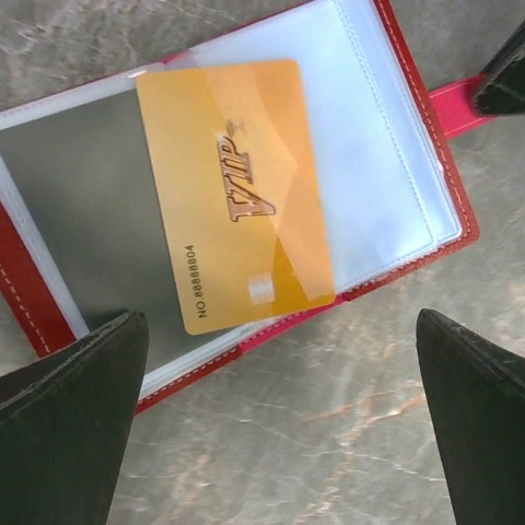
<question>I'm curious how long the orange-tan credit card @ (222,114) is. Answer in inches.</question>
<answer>3.3 inches.</answer>
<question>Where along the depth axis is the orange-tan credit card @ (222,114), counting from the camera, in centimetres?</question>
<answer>15.3 centimetres.</answer>
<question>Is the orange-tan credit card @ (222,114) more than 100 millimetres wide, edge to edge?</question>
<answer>No.</answer>
